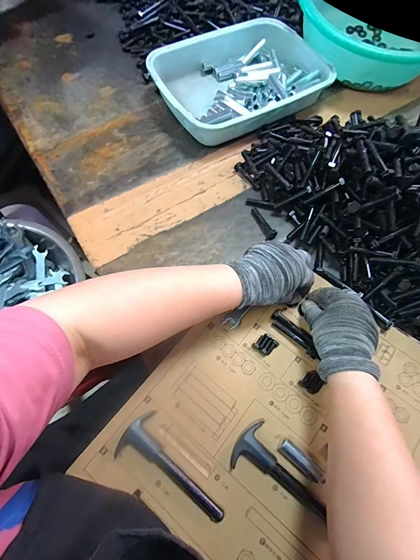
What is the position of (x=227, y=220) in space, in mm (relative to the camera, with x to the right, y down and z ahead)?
(28, -96, 472)

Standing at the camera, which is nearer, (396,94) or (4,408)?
(4,408)

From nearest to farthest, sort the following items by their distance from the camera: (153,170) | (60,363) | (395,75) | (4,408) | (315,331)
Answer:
(4,408), (60,363), (315,331), (153,170), (395,75)

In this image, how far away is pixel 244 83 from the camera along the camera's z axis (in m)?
0.602

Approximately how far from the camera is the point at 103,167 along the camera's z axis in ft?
1.673

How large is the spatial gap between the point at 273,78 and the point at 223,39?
0.148 meters

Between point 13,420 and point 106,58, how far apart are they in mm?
766

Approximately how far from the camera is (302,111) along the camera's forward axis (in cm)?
57.6

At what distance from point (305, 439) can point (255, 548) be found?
0.379ft

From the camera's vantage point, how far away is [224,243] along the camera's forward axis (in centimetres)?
45.7

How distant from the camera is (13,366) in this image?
0.182m

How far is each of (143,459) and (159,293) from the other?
0.195 meters

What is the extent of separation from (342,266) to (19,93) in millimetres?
712

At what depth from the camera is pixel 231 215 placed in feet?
1.561

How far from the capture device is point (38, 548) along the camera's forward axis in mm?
169

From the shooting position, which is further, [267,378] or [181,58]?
[181,58]

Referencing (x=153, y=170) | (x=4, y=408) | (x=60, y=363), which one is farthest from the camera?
(x=153, y=170)

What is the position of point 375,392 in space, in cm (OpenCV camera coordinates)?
(15.7, 10.7, 27.6)

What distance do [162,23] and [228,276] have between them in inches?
25.89

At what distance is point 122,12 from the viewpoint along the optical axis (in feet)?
2.422

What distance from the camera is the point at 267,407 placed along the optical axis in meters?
0.346

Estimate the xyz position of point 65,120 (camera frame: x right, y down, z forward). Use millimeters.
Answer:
(-280, -308, 562)

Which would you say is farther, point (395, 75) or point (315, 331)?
point (395, 75)
